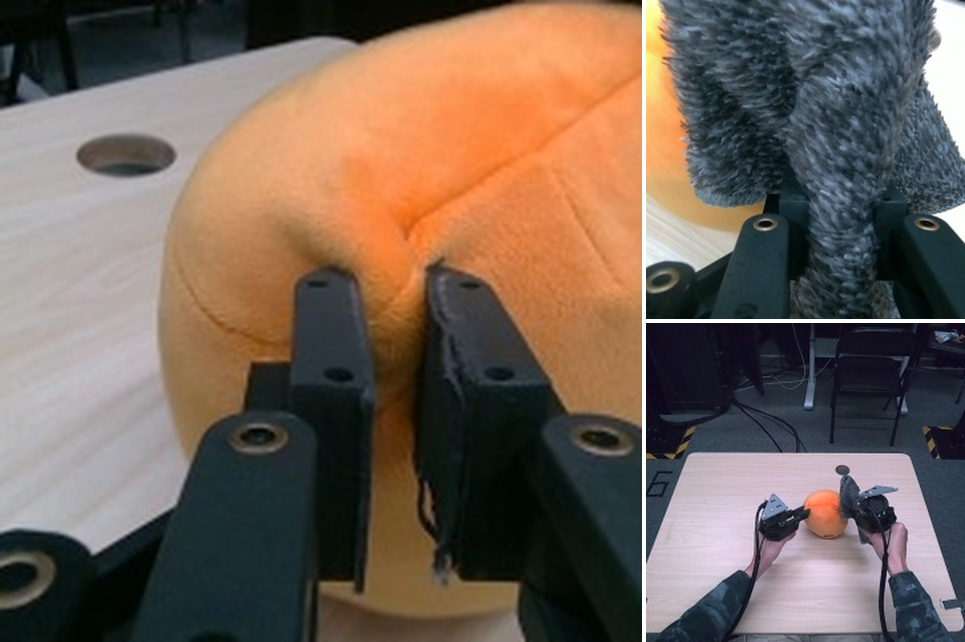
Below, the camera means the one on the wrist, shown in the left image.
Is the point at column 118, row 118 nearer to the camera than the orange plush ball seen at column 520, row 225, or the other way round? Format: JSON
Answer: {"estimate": "orange plush ball seen at column 520, row 225"}
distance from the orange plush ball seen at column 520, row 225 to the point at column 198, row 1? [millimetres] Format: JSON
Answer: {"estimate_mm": 2509}
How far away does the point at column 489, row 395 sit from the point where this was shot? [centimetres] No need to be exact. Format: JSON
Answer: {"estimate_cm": 7}
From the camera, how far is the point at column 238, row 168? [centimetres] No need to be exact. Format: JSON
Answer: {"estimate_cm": 11}
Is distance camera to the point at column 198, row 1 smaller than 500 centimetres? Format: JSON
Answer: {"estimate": true}
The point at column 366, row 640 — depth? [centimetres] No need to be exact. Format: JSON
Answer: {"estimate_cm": 18}
